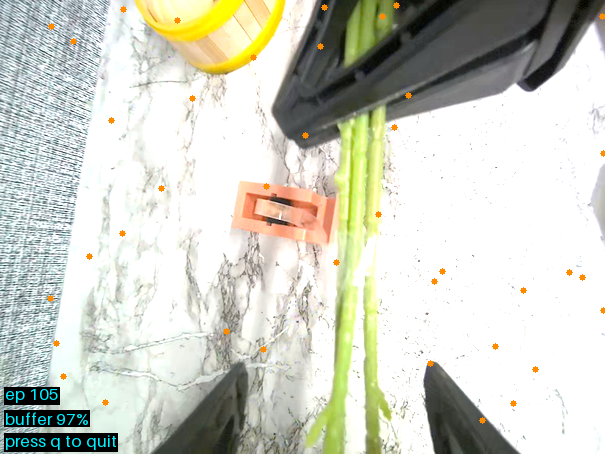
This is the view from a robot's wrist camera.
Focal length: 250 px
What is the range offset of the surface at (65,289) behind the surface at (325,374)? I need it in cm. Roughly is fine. around 14 centimeters
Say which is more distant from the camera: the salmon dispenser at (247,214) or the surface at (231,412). the salmon dispenser at (247,214)
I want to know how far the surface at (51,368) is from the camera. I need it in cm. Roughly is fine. around 39 centimeters
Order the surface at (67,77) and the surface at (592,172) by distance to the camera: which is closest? the surface at (592,172)
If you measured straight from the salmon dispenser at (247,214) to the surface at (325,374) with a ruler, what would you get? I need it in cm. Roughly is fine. around 17 centimeters
